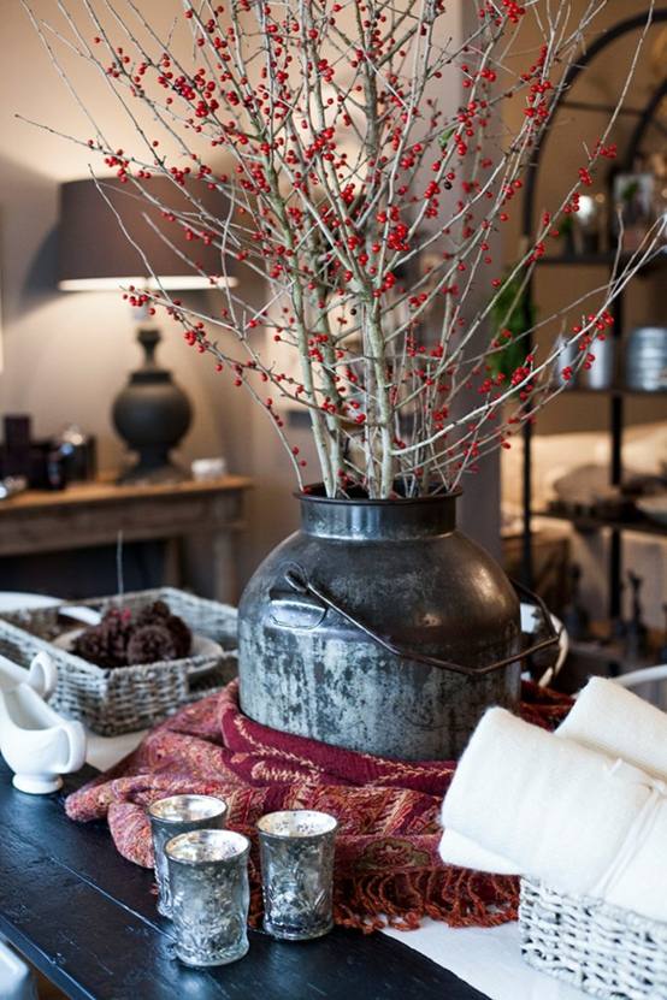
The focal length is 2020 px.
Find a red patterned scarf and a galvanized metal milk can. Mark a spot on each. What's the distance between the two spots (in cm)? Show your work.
Red patterned scarf: at (312, 782), depth ≈ 177.5 cm
Galvanized metal milk can: at (378, 631), depth ≈ 176.3 cm
Difference across the image ≈ 14.6 cm
Depth difference = 177.5 - 176.3 = 1.2 cm
Straight-line distance = sqrt(difference across the image^2 + depth difference^2) = sqrt(14.6^2 + 1.2^2) = 14.6 cm
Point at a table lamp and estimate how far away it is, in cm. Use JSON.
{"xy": [125, 266], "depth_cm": 420.9}
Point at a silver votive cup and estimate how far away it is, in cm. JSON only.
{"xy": [210, 895], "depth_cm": 155.9}
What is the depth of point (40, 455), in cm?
438.8
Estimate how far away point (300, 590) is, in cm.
179.7
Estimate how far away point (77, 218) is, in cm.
427.0
